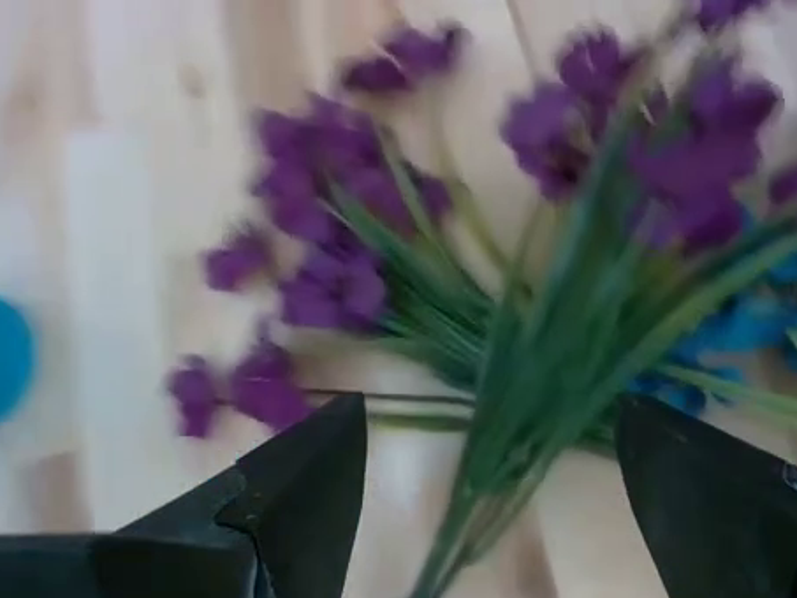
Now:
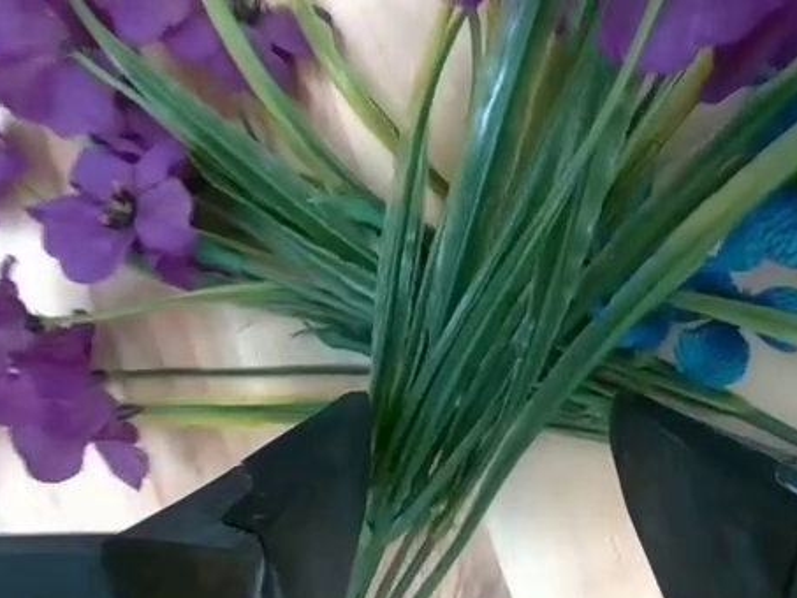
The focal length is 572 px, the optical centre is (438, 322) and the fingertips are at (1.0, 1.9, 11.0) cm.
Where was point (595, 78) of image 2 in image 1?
[618, 245]
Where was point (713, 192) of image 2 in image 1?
[678, 307]
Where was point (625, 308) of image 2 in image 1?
[627, 368]
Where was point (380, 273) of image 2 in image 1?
[487, 340]
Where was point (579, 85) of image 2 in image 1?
[611, 248]
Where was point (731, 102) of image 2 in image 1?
[695, 262]
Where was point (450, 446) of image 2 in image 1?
[520, 441]
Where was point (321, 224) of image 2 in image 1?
[454, 307]
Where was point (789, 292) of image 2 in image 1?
[728, 370]
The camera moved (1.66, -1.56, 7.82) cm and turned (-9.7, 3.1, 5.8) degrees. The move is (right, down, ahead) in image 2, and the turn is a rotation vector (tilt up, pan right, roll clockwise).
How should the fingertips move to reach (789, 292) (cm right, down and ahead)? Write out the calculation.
In image 1: (728, 370)
Lens distortion: small
Corrected for the turn = (728, 370) rotated by (9.7, -3.1, -5.8) degrees = (690, 246)
Disparity in x = 690 - 789 = -99 px
Pixels from centre = 690 - 438 = 252 px
Depth = (focal length · move right - pixels from centre · move ahead) / disparity = (572 · 1.66 - 252 · 7.82) / (-99) = (949.52 - 1970.64) / (-99) = -1021.12 / (-99) = 10.3 cm
Right of the camera = (x - centre x) · depth / focal length = (789 - 438) · 10.3 / 572 = 6.3 cm
Down from the camera = (y - centre y) · depth / focal length = (292 - 322) · 10.3 / 572 = -0.5 cm
From the fingertips = (right, down, depth) - fingertips = (6.3, -0.5, 10.3) - (1.0, 1.9, 11.0) = (5.3, -2.4, -0.7) cm
Between the fingers? no
